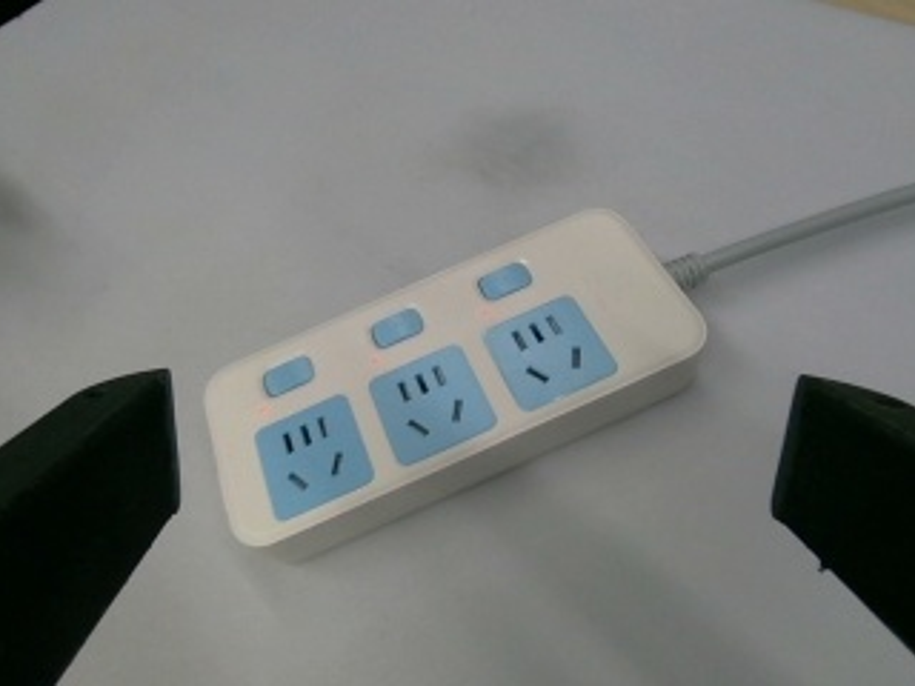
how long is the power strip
16.4 centimetres
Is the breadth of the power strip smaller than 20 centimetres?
yes
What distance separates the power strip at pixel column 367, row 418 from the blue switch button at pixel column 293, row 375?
3.3 centimetres
